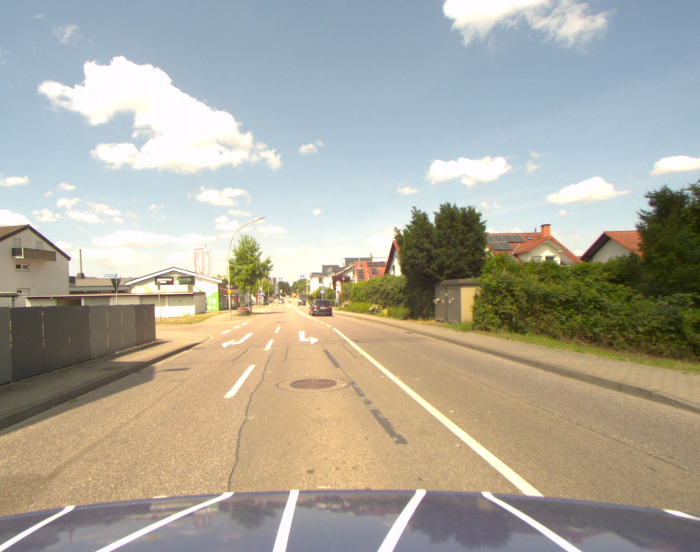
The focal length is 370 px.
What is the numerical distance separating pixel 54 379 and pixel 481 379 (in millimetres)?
9043

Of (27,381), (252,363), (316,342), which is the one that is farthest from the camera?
(316,342)

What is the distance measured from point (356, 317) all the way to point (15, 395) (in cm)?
2552

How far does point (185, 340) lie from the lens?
15.2 m

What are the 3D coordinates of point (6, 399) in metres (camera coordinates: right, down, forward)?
(-5.93, 2.12, 5.51)

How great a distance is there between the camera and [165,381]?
24.9ft

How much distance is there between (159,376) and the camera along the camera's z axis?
810 centimetres

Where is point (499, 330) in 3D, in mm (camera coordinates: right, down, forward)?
(5470, 2111, 15013)

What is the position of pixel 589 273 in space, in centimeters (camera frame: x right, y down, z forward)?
(1125, -5, 2000)

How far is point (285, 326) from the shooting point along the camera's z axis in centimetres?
2182

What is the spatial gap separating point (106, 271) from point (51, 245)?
31023 millimetres

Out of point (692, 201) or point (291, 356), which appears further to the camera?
point (692, 201)

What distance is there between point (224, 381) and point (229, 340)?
8.36m

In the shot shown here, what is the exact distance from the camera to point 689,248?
15.6 m

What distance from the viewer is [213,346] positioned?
45.0 feet

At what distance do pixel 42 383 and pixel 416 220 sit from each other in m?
18.9

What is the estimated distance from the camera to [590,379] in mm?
7503

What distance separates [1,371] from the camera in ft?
19.1

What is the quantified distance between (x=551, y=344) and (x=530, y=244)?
98.2 feet

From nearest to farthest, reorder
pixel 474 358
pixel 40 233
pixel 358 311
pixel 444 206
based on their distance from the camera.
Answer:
pixel 474 358, pixel 444 206, pixel 358 311, pixel 40 233

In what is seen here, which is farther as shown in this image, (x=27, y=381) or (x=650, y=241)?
(x=650, y=241)

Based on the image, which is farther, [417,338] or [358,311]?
[358,311]

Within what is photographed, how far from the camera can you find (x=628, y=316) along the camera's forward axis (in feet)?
48.9
